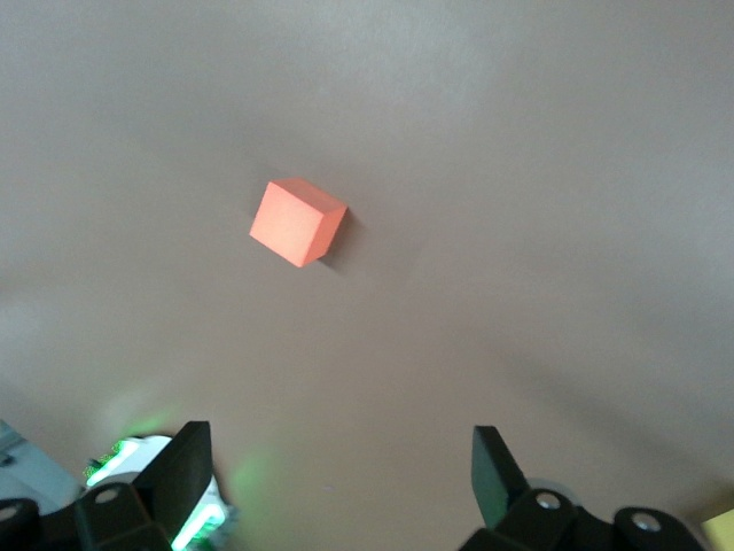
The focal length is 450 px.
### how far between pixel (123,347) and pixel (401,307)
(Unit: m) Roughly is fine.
0.42 metres

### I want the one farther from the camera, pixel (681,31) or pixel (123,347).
Pixel (123,347)

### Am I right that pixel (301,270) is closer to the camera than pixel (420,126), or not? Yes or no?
No

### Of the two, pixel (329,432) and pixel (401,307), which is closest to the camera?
Pixel (401,307)

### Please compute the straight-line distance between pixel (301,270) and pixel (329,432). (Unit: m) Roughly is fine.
0.21 metres

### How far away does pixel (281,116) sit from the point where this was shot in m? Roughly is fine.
0.45 metres

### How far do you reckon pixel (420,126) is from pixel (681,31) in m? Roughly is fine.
0.21 metres

